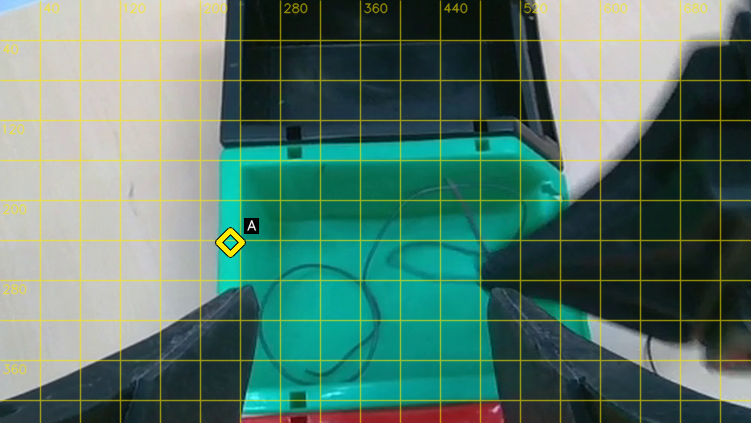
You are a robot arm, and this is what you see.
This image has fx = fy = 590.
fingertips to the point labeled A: 5.1 inches
